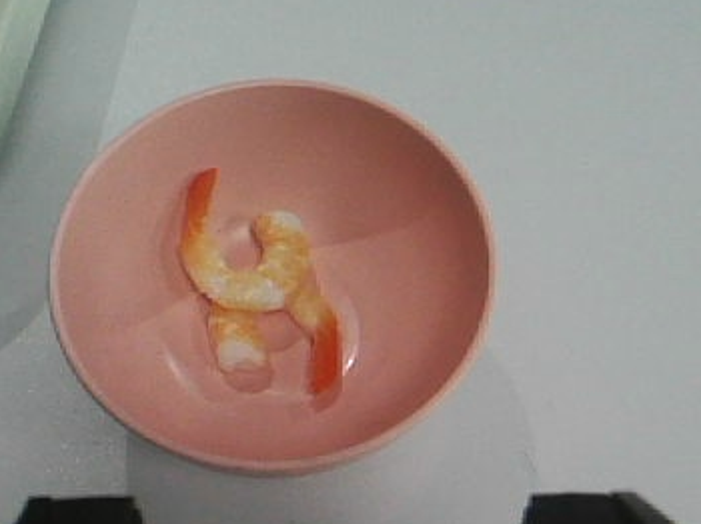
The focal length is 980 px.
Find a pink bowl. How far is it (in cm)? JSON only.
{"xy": [389, 209], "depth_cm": 33.7}
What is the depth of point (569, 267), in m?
0.363
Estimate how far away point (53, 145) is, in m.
0.391
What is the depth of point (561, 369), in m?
0.345
